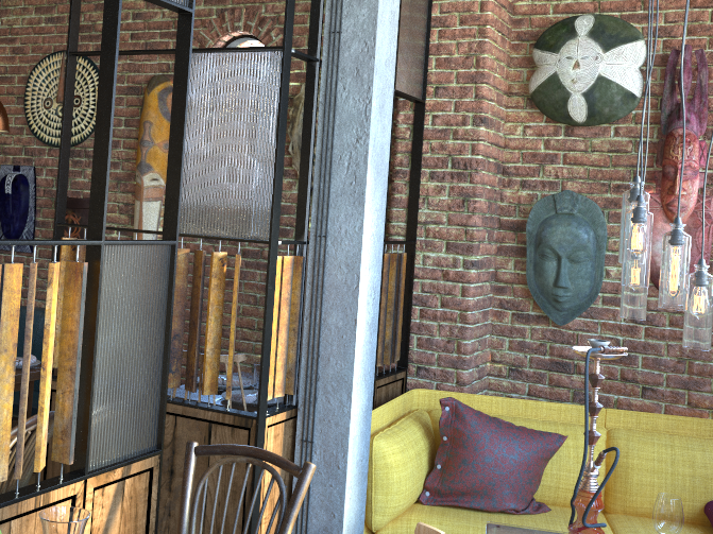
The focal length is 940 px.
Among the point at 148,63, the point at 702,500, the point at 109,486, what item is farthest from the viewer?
the point at 148,63

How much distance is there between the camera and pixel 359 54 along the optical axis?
329 cm

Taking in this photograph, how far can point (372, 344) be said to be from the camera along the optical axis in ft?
11.4

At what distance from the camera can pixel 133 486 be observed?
2576 millimetres

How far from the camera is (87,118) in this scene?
18.5 ft

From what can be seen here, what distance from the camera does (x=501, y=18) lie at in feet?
14.5

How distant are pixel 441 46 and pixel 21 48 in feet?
9.91

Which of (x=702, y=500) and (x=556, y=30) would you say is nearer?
(x=702, y=500)

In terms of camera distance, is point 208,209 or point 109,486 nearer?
point 109,486

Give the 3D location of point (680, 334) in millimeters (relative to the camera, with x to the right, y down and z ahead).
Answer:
(1439, 296, 4348)

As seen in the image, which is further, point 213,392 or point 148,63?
point 148,63

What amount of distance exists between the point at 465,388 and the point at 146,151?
234 centimetres

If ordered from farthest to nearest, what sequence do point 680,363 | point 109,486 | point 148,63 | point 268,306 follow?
1. point 148,63
2. point 680,363
3. point 268,306
4. point 109,486

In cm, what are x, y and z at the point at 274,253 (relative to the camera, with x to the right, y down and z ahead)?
(-28, -5, 318)

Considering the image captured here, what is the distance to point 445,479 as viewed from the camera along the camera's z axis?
12.8 ft

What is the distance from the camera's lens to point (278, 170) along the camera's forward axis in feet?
10.3

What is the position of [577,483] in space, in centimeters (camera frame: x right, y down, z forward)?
(64, 63, 287)

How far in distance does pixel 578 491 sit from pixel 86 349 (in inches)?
59.5

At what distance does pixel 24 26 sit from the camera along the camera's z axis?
589cm

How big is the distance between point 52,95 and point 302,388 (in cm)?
327

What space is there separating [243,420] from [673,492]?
1889 mm

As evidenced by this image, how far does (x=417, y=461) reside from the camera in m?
3.84

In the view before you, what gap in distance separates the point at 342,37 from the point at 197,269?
977 mm
